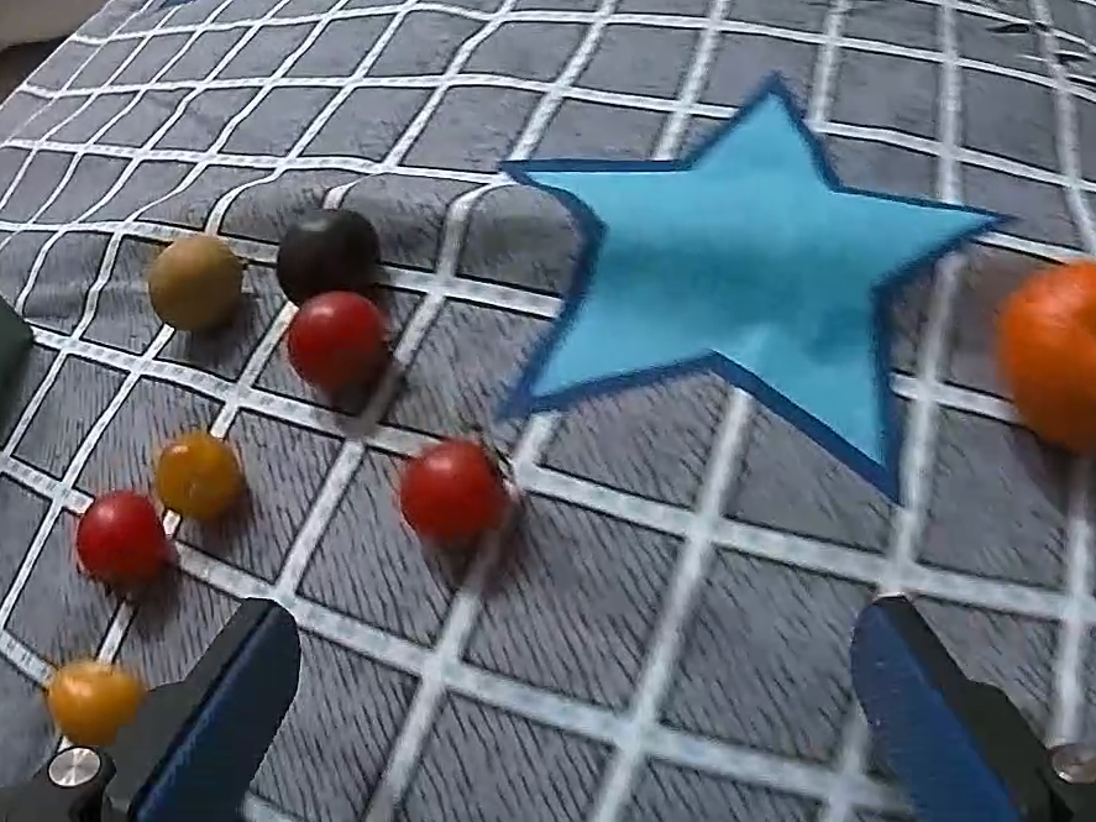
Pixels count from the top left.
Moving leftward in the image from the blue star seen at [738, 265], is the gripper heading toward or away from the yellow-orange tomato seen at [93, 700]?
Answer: Toward.
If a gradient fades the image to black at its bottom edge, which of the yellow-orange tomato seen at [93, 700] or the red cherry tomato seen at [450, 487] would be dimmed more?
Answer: The yellow-orange tomato.
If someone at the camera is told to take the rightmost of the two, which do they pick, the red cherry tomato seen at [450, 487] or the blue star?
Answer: The blue star.
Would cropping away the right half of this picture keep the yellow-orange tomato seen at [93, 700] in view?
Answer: Yes.
